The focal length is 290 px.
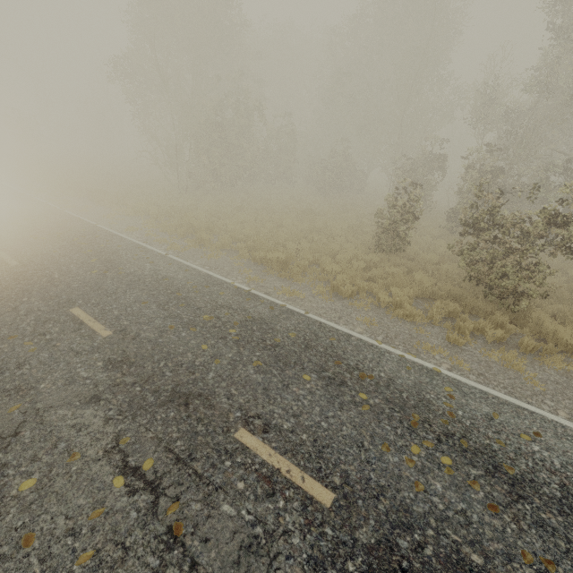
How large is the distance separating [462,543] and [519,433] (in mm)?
2342

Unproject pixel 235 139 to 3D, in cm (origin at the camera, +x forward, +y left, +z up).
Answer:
(2144, 379, 1102)

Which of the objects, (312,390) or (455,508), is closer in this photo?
(455,508)

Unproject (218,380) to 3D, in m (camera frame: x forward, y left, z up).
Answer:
(4.93, 1.16, -1.63)

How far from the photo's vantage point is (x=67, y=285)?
7359 mm

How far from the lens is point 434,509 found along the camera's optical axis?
343 cm

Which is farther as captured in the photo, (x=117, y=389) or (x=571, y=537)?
(x=117, y=389)

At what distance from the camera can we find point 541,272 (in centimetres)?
816

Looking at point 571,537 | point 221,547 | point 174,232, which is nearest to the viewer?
point 221,547

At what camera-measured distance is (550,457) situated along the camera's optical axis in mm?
4242

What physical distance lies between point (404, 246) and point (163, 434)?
34.1ft

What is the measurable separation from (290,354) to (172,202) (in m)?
13.7

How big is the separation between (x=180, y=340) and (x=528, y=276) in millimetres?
9212

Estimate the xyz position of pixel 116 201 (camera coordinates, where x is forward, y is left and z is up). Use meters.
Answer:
(16.20, 9.60, 4.78)

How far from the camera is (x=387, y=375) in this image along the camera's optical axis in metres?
5.51

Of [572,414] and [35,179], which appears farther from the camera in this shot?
[35,179]

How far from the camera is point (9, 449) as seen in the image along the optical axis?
12.0ft

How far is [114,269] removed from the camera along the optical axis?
8.48 metres

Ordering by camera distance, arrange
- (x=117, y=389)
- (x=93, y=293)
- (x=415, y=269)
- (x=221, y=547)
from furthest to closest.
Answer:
(x=415, y=269) > (x=93, y=293) > (x=117, y=389) > (x=221, y=547)

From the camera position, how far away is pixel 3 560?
2750 millimetres
